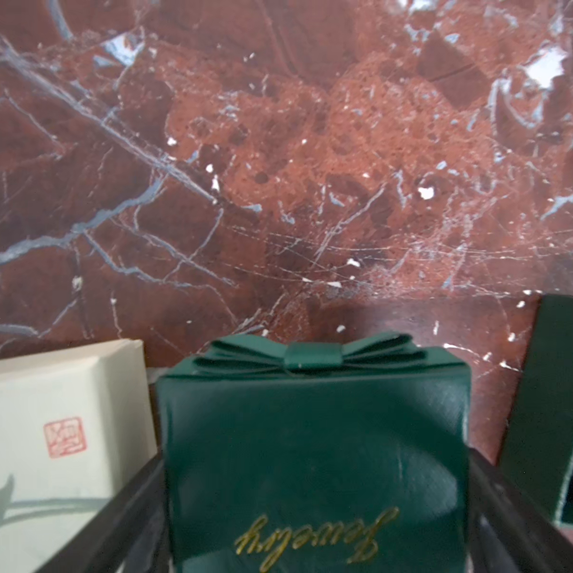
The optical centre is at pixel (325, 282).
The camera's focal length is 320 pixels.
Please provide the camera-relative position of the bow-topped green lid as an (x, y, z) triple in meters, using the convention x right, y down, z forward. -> (-0.002, 0.031, 0.079)
